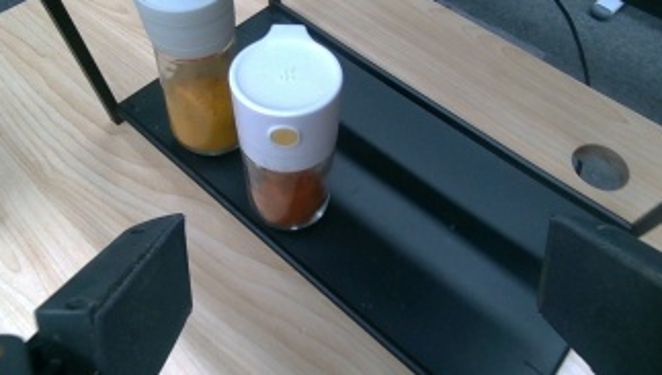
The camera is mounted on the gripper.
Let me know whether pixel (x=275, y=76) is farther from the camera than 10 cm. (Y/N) Y
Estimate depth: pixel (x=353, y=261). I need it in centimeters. 32.0 cm
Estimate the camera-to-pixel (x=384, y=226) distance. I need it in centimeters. 33.7 cm
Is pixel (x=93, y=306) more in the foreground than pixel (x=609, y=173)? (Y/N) Y
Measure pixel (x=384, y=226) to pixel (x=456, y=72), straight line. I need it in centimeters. 19.9 cm
